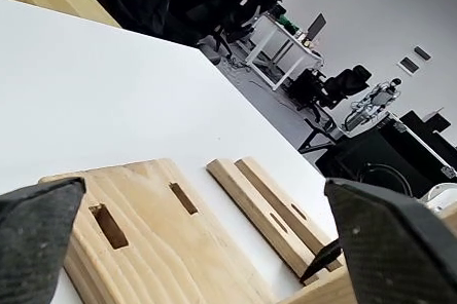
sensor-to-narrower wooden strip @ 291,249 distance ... 0.360 m
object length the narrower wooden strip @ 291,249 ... 0.162 m
